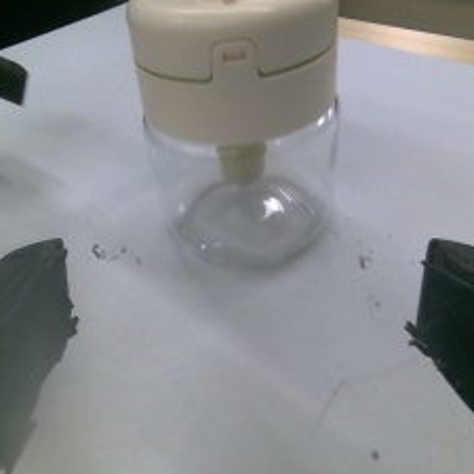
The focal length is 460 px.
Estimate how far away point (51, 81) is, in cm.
41.4
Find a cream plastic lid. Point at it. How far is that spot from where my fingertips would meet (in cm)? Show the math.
Where the fingertips would meet: pixel (239, 268), depth ≈ 11.2 cm
Cream plastic lid: pixel (232, 38), depth ≈ 14.4 cm
Forward = object depth − fingertip depth = 14.4 − 11.2 = 3.2 cm
Right of the fingertips ≈ 0.1 cm
Down from the fingertips ≈ -7.0 cm
Total distance = √(forward² + right² + down²) = √(3.2² + 0.1² + (-7.0)²) = 7.7 cm
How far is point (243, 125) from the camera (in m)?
0.16
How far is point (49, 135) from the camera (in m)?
0.34
